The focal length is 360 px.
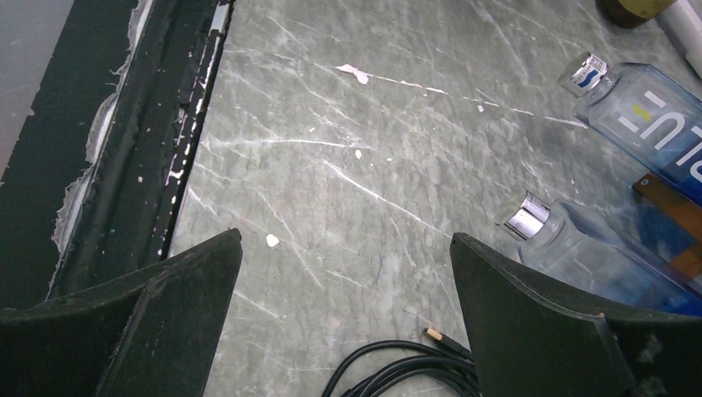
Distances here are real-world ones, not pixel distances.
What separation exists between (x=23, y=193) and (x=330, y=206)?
8.68 inches

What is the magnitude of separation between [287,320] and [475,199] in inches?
7.82

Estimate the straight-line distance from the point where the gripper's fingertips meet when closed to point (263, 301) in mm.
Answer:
152

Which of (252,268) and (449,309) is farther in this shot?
(449,309)

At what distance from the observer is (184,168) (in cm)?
28.5

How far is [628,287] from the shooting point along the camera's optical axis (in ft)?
0.79

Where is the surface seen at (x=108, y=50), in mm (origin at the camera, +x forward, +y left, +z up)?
(292, 204, 120)

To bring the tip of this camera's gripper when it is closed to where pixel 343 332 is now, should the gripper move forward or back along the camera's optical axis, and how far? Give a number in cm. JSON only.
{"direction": "forward", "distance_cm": 13.0}

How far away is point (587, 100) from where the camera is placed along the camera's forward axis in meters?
0.31

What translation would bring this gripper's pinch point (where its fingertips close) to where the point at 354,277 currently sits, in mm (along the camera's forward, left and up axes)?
(143, -3, -47)

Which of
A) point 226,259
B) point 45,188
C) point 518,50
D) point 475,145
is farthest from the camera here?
point 518,50

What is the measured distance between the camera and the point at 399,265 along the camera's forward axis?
0.30 meters

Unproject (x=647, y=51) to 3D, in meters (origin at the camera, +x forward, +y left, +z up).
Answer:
(0.450, -0.368, 0.184)

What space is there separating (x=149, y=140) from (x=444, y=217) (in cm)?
25.6

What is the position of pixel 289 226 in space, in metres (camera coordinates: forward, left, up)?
(0.292, 0.055, -0.024)

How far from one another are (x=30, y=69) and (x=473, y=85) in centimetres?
38.8

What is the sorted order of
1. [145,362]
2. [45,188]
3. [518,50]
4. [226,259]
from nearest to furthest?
1. [145,362]
2. [226,259]
3. [45,188]
4. [518,50]

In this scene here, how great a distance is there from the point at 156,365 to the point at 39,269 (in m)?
0.23

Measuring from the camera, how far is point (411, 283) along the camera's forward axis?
302 mm

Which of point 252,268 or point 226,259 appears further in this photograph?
point 252,268

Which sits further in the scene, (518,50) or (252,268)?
(518,50)

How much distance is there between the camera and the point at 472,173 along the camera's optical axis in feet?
1.13

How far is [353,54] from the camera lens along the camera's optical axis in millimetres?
350

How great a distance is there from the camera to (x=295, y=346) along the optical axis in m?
0.27

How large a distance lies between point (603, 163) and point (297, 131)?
1.074 ft

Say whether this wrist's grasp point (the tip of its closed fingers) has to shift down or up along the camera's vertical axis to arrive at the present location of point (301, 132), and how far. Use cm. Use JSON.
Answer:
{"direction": "up", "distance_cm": 7.5}

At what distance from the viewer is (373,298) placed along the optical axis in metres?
0.29
